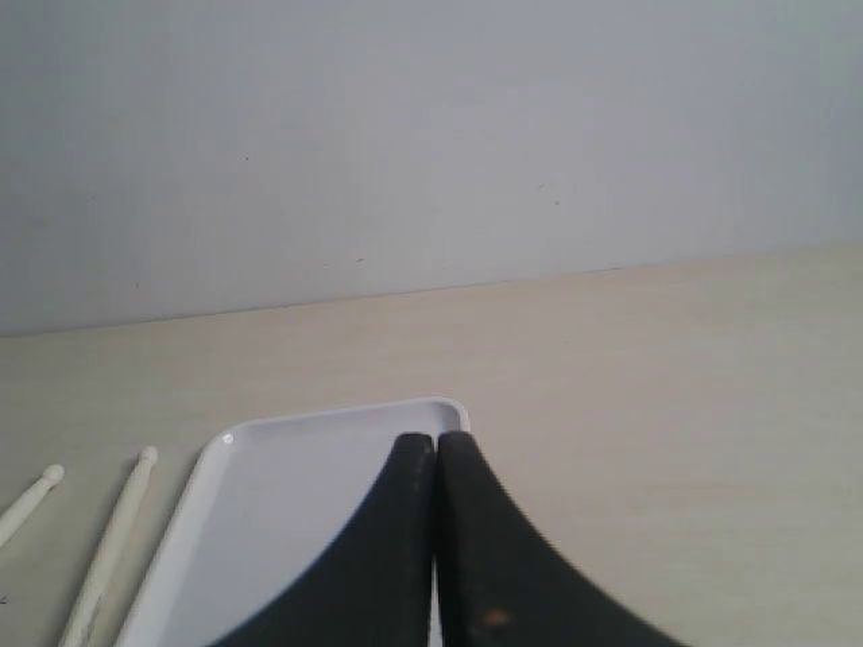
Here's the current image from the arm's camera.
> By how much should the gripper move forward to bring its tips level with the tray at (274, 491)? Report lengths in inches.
Around 10.6 in.
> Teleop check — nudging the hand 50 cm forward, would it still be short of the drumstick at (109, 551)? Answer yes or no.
No.
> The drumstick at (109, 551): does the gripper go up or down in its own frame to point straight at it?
Down.
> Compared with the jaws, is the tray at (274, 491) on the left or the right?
Left.
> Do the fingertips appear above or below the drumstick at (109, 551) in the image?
Above.
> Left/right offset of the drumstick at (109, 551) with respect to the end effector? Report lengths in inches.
7.6 in left.
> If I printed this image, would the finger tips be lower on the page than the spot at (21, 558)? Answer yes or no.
No.
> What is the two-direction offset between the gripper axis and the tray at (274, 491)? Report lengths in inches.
4.0 in left, then 7.9 in down.
